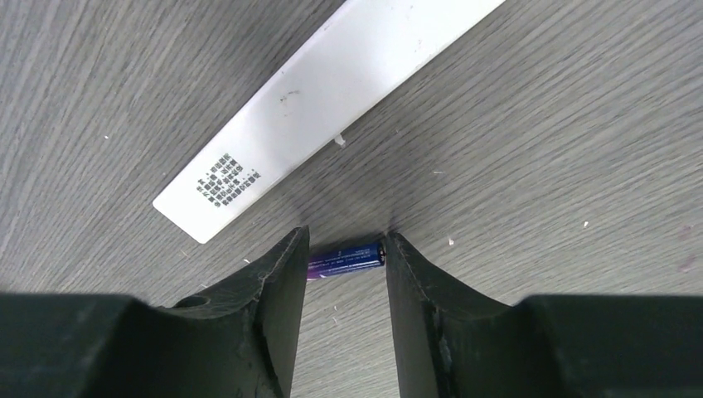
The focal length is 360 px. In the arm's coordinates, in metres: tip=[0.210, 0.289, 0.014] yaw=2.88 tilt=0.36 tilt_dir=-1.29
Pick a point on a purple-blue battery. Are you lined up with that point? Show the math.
Purple-blue battery: at (362, 257)
Spot straight below the gripper: (348, 234)
Gap right in the image ≈ 0.007 m
Gap up in the image ≈ -0.007 m
Image right, in the arm's axes = (cos(yaw), sin(yaw)) = (cos(2.88), sin(2.88)) = (-0.966, 0.259)
Image up, in the arm's axes = (-sin(yaw), cos(yaw)) = (-0.259, -0.966)
Move = gap right × image right + gap up × image up = 0.007 × (-0.966, 0.259) + (-0.007) × (-0.259, -0.966) = (-0.005, 0.009) m
Goal = tip + move = (0.210, 0.289) + (-0.005, 0.009) = (0.205, 0.298) m
Distance to move = √((-0.005)² + 0.009²) = 0.010 m
Lined up (within 0.02 m)? 0.010 < 0.02, so yes
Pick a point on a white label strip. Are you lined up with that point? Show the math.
White label strip: at (381, 37)
Spot straight below the gripper: (348, 234)
Gap right in the image ≈ 0.011 m
Gap up in the image ≈ 0.079 m
Image right, in the arm's axes = (cos(yaw), sin(yaw)) = (cos(2.88), sin(2.88)) = (-0.966, 0.259)
Image up, in the arm's axes = (-sin(yaw), cos(yaw)) = (-0.259, -0.966)
Move = gap right × image right + gap up × image up = 0.011 × (-0.966, 0.259) + 0.079 × (-0.259, -0.966) = (-0.031, -0.073) m
Goal = tip + move = (0.210, 0.289) + (-0.031, -0.073) = (0.179, 0.216) m
Distance to move = √((-0.031)² + (-0.073)²) = 0.079 m
Lined up (within 0.02 m)? 0.079 ≥ 0.02, so no
